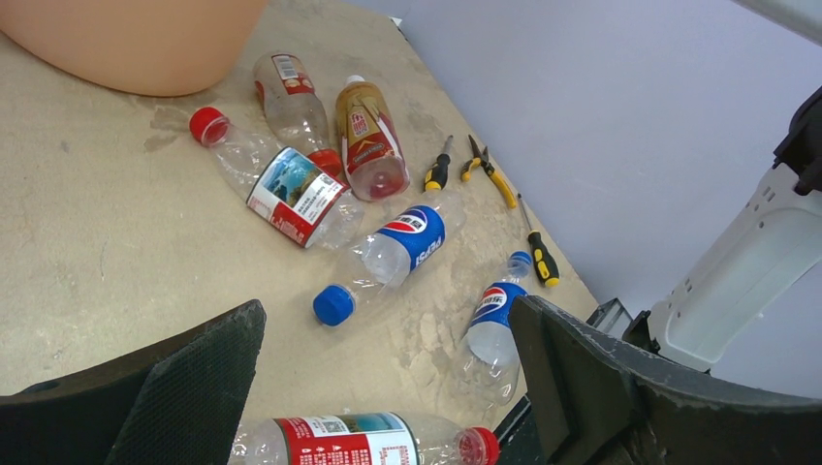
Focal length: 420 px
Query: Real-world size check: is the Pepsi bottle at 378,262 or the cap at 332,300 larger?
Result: Pepsi bottle
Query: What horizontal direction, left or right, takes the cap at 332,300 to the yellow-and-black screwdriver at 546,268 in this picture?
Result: right
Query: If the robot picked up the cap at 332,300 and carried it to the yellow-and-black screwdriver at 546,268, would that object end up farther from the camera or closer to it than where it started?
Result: farther
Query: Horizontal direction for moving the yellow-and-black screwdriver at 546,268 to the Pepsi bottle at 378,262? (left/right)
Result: left
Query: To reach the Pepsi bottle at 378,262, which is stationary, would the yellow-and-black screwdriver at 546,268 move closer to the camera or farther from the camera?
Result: closer
